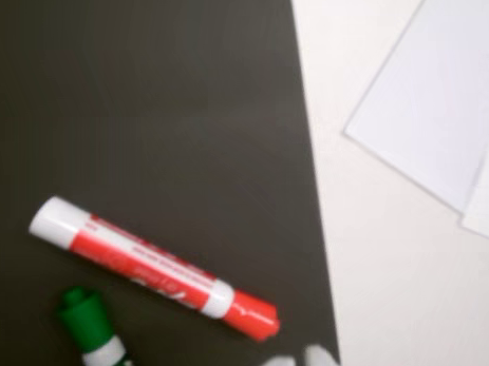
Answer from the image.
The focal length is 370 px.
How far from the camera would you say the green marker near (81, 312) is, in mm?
Roughly 170 mm
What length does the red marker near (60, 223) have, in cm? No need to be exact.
Roughly 13 cm
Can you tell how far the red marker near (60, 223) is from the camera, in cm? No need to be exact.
Roughly 16 cm
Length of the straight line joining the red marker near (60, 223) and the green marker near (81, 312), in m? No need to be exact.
Roughly 0.04 m
